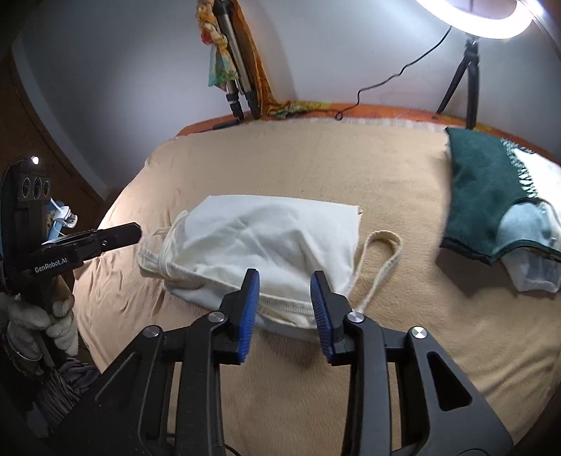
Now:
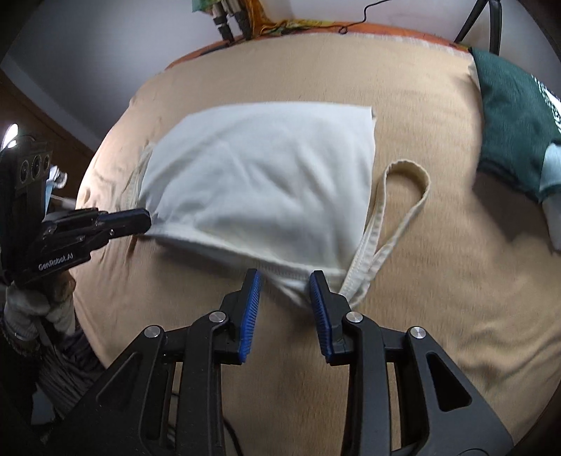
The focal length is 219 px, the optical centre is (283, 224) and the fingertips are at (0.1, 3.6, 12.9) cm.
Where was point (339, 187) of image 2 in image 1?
[330, 267]
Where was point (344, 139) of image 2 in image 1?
[335, 230]
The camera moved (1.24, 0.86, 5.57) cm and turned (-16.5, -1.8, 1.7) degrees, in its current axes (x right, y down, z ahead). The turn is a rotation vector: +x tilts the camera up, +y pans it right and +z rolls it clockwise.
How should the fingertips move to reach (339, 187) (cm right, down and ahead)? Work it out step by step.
Match in image 1: (330, 267)
Lens distortion: too large to triangulate
Estimated depth ≈ 13.0 cm
Right of the camera = (x − centre x) × depth ÷ focal length = (339 − 283) × 13.0 ÷ 219 = 3.3 cm
Down from the camera = (y − centre y) × depth ÷ focal length = (187 − 224) × 13.0 ÷ 219 = -2.2 cm
Offset = (right, down, depth) − fingertips = (3.3, -2.2, 13.0) − (0.1, 3.6, 12.9) = (3.2, -5.8, 0.1) cm
Between the fingers? no
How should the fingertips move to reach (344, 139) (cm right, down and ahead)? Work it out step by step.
Match in image 1: (335, 230)
Lens distortion: too large to triangulate
Estimated depth ≈ 14.1 cm
Right of the camera ≈ 4.2 cm
Down from the camera ≈ -6.0 cm
Offset = (right, down, depth) − fingertips = (4.2, -6.0, 14.1) − (0.1, 3.6, 12.9) = (4.1, -9.6, 1.2) cm
Between the fingers? no
